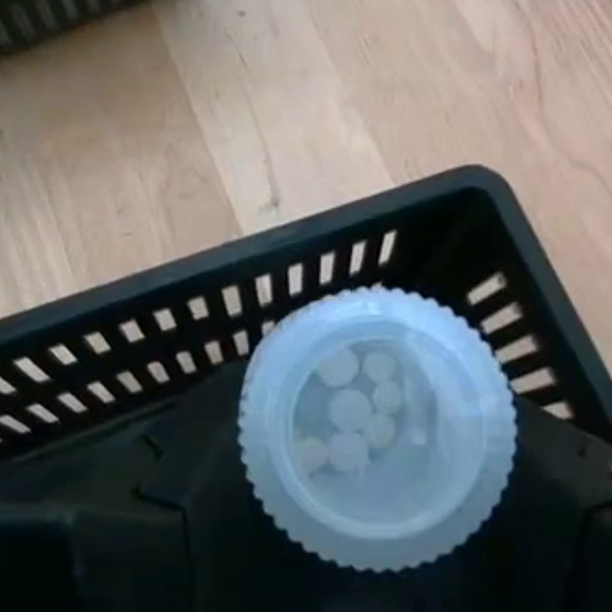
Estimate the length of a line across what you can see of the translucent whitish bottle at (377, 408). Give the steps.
Actual size ≈ 2.9 cm
Opposite edges: (377, 290), (377, 568)
Apparent size = 568 − 290 = 278 px
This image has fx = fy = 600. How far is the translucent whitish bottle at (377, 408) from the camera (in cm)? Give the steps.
Distance from the camera = focal length × actual size / apparent size = 600 × 2.9 / 278 = 6.3 cm
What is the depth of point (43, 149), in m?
0.173
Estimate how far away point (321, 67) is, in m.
0.186
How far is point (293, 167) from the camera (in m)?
0.174
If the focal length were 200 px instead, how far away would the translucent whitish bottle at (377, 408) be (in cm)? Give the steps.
Distance from the camera = focal length × actual size / apparent size = 200 × 2.9 / 278 = 2.1 cm
